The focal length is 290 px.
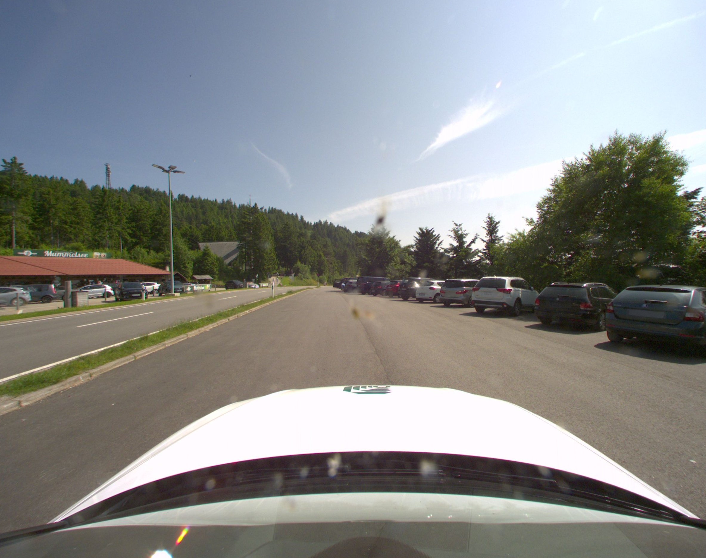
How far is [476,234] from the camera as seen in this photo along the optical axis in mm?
31369

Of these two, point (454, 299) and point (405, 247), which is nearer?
point (454, 299)

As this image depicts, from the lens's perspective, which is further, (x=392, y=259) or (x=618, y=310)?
(x=392, y=259)

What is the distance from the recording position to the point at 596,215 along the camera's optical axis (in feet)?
46.1

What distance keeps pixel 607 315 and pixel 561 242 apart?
29.5 feet

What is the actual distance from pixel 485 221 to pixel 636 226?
52.1 ft

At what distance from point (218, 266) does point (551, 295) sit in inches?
2930

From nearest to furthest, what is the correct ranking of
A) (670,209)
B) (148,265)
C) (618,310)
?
(618,310) < (670,209) < (148,265)

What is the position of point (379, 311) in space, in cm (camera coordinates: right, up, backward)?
(126, -146, -1321)

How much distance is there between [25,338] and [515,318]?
50.6 feet

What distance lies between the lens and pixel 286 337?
754 cm

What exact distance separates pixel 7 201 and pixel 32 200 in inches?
148

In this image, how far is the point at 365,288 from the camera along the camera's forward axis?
29737 millimetres

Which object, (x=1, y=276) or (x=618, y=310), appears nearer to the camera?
(x=618, y=310)

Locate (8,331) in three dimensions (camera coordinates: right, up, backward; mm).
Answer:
(-10575, -1608, -9308)

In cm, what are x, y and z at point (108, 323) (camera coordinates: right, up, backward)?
(-858, -156, -1052)

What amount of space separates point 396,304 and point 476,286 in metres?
5.09

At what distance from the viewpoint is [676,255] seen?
42.0 feet

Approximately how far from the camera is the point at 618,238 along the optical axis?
41.1ft

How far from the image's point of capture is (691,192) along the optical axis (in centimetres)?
1371

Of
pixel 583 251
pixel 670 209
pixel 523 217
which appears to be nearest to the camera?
pixel 670 209

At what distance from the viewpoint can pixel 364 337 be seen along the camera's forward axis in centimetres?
743

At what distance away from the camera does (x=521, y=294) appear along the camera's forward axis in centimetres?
1226
